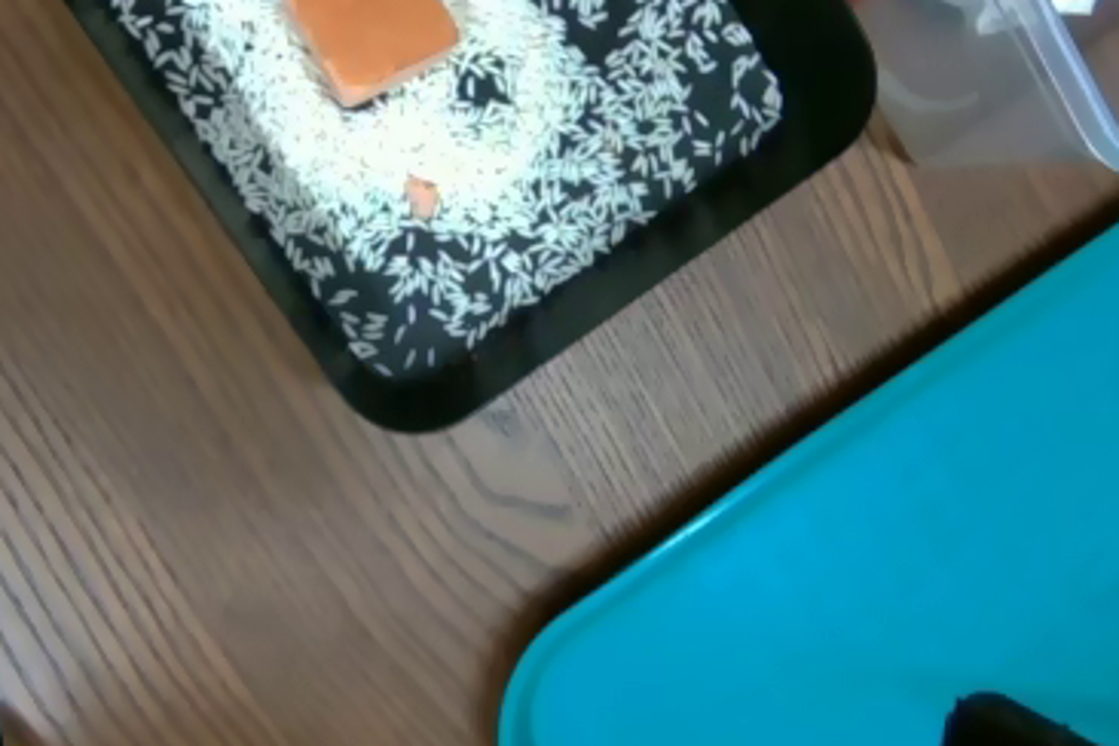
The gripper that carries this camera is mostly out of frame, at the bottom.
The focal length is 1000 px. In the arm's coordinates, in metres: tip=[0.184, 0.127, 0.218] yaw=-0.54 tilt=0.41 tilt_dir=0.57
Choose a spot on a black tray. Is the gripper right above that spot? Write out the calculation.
Black tray: pixel (405, 392)
Spot straight below the gripper: (334, 418)
Offset right in the picture ≈ 0.022 m
Offset up in the picture ≈ 0.008 m
Picture right, in the arm's axes = (cos(yaw), sin(yaw)) = (cos(-0.54), sin(-0.54)) = (0.858, -0.514)
Picture up, in the arm's axes = (-sin(yaw), cos(yaw)) = (0.514, 0.858)
Move = offset right × picture right + offset up × picture up = 0.022 × (0.858, -0.514) + 0.008 × (0.514, 0.858) = (0.023, -0.004) m
Target = tip + move = (0.184, 0.127) + (0.023, -0.004) = (0.207, 0.123) m
Length of the move = √(0.023² + (-0.004)²) = 0.023 m
Lined up (within 0.02 m)? 0.023 ≥ 0.02, so no
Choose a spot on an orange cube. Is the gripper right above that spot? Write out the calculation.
Orange cube: pixel (371, 13)
Spot straight below the gripper: (334, 418)
Offset right in the picture ≈ 0.009 m
Offset up in the picture ≈ 0.120 m
Picture right, in the arm's axes = (cos(yaw), sin(yaw)) = (cos(-0.54), sin(-0.54)) = (0.858, -0.514)
Picture up, in the arm's axes = (-sin(yaw), cos(yaw)) = (0.514, 0.858)
Move = offset right × picture right + offset up × picture up = 0.009 × (0.858, -0.514) + 0.120 × (0.514, 0.858) = (0.069, 0.098) m
Target = tip + move = (0.184, 0.127) + (0.069, 0.098) = (0.253, 0.225) m
Length of the move = √(0.069² + 0.098²) = 0.120 m
Lined up (within 0.02 m)? 0.120 ≥ 0.02, so no
